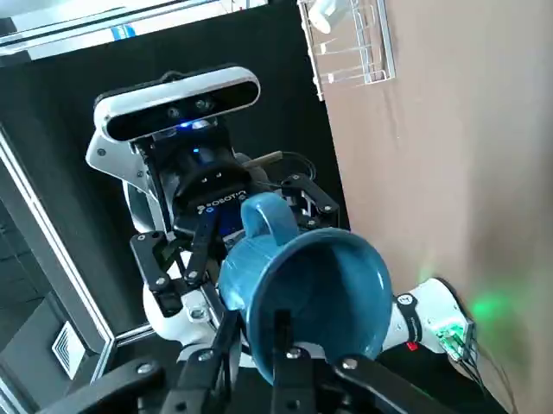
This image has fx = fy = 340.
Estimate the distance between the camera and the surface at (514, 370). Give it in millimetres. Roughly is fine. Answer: Estimated at 718 mm.
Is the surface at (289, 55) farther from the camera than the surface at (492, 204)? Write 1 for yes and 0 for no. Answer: 1
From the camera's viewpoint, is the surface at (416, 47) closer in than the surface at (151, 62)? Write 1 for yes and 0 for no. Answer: 1
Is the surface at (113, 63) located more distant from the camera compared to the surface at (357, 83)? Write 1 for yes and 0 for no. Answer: 1
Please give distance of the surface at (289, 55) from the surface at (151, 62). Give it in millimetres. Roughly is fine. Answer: Estimated: 542 mm.
